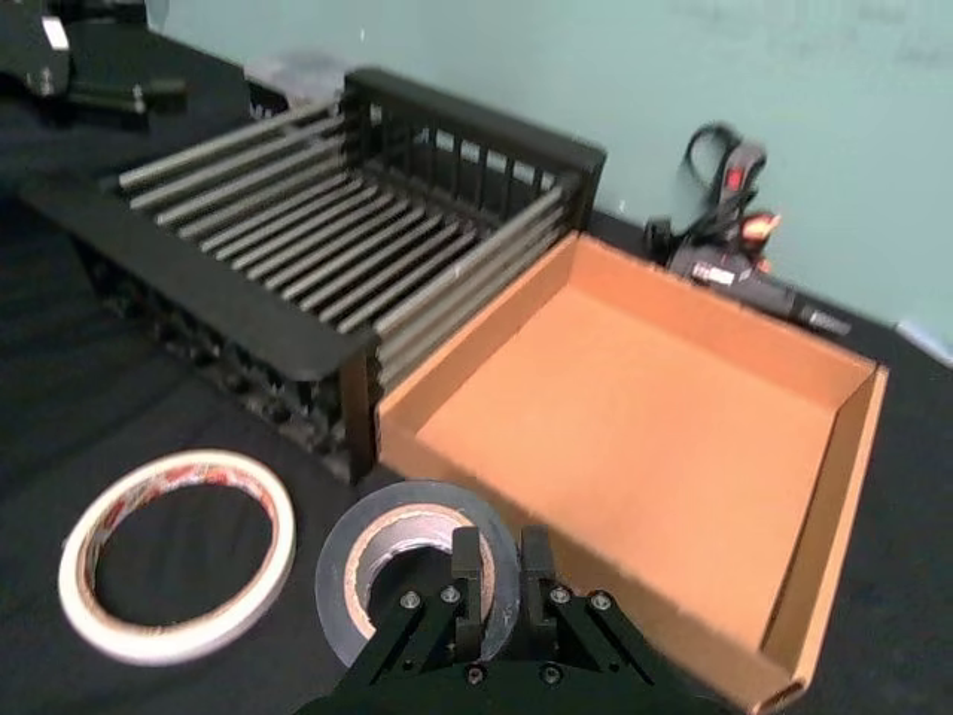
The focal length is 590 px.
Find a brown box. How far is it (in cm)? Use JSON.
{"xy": [687, 435], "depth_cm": 32.6}
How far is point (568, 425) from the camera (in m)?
0.325
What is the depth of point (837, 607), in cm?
26.3
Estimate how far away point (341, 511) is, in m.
0.278
